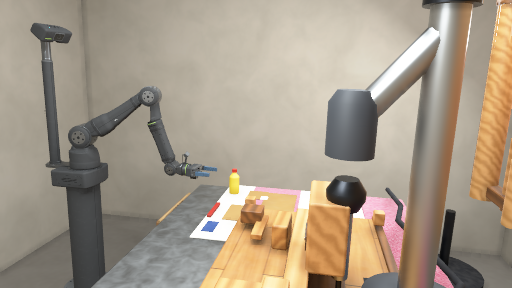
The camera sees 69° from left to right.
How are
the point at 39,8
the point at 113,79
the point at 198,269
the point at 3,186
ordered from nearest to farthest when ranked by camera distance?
the point at 198,269, the point at 3,186, the point at 39,8, the point at 113,79

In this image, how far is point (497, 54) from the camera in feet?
5.72

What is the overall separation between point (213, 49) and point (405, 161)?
1773 mm

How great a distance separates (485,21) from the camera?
2.63 m

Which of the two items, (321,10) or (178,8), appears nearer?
(321,10)

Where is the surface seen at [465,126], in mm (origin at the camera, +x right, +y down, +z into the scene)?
(1576, -132, 2793)

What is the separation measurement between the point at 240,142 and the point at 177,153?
57.8 cm

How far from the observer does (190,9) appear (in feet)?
9.79

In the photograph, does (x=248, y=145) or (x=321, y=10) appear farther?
(x=248, y=145)

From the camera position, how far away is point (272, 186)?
315.7cm

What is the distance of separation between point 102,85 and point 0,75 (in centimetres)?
90.8

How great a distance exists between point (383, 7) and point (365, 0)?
141 millimetres

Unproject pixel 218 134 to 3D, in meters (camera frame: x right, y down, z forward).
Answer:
(-0.318, -0.081, 3.151)

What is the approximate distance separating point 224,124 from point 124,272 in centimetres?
201.1

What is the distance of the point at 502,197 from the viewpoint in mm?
1689

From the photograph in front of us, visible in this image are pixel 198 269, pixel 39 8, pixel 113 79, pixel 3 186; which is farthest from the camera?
pixel 113 79

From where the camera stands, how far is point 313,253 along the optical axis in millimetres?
930

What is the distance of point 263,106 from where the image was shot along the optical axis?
303.5cm

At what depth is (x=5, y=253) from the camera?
253.1 centimetres

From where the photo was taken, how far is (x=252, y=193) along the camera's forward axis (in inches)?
76.19

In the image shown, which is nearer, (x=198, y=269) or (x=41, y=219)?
(x=198, y=269)

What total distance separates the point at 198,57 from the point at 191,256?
2072 mm

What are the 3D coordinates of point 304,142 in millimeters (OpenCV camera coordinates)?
(396, -12, 3034)
